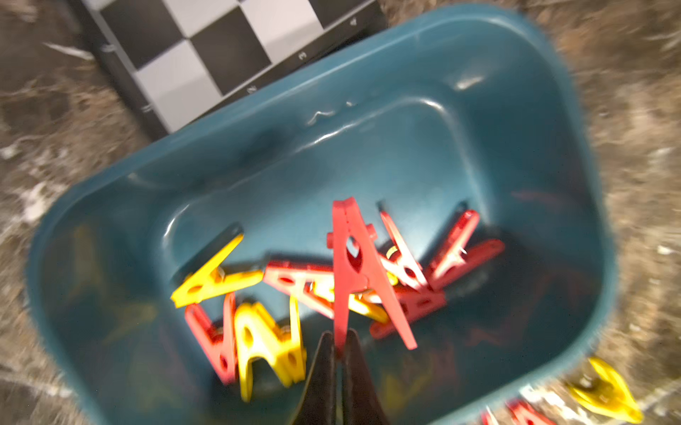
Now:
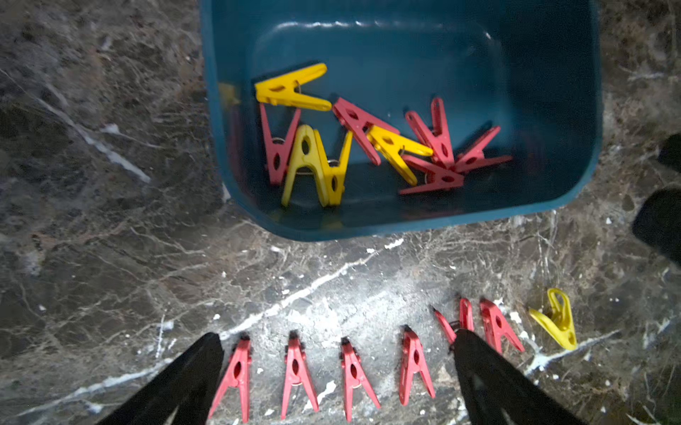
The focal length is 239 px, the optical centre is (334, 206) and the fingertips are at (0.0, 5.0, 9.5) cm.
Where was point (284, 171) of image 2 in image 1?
[235, 368]
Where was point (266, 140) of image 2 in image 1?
[204, 345]
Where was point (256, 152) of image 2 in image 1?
[201, 354]
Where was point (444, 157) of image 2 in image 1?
[413, 281]
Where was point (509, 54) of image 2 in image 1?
[468, 114]
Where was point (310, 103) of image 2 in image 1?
[239, 284]
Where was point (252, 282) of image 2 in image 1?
out of view
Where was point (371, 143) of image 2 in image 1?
[318, 300]
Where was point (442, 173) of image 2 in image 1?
[415, 298]
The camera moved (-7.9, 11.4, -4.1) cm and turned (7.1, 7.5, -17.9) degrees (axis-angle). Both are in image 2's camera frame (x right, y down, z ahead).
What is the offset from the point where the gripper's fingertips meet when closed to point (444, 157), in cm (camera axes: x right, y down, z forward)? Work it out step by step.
Same point in image 1: (413, 281)
Lens distortion: small
Without the rotation = (413, 281) rotated by (-7.1, -7.5, 17.9) degrees = (351, 329)
Disparity in y = 329 - 157 = 172 px
Pixels from centre = 329 - 206 = 123 px
Depth = (focal length * move down - pixels from centre * move ahead) / disparity = (239 * 11.4 - 123 * (-4.1)) / 172 = (2724.6 - (-504.3)) / 172 = 3228.9 / 172 = 18.8 cm
Right of the camera ~ 8.6 cm
Down from the camera ~ -3.6 cm
From the fingertips = (right, down, depth) - fingertips = (8.6, -3.6, 18.8) - (0.0, 5.0, 9.5) = (8.6, -8.6, 9.3) cm
Between the fingers? no
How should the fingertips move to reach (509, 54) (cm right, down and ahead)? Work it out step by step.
Same point in image 1: (468, 114)
Lens distortion: small
Without the rotation = (468, 114) rotated by (-7.1, -7.5, 17.9) degrees = (442, 187)
Disparity in y = 187 - 54 = 133 px
Pixels from centre = 187 - 206 = -19 px
Depth = (focal length * move down - pixels from centre * move ahead) / disparity = (239 * 11.4 - (-19) * (-4.1)) / 133 = (2724.6 - 77.9) / 133 = 2646.7 / 133 = 19.9 cm
Right of the camera ~ 14.7 cm
Down from the camera ~ -12.0 cm
From the fingertips = (right, down, depth) - fingertips = (14.7, -12.0, 19.9) - (0.0, 5.0, 9.5) = (14.7, -17.0, 10.4) cm
Between the fingers? no
